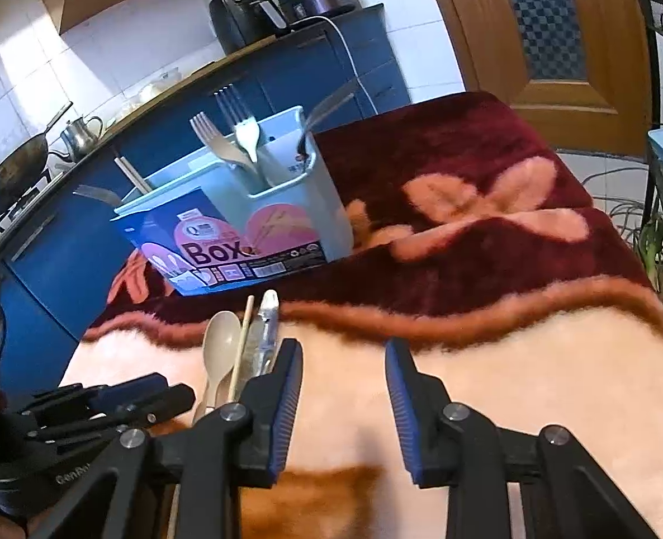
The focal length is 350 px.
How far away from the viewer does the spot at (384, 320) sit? 8.1 inches
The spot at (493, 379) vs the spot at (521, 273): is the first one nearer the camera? Yep
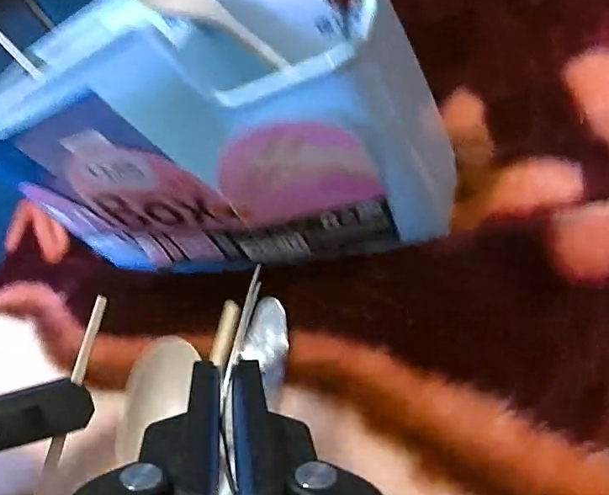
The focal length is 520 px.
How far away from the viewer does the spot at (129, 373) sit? 8.0 inches
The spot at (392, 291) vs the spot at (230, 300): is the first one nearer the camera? Yep
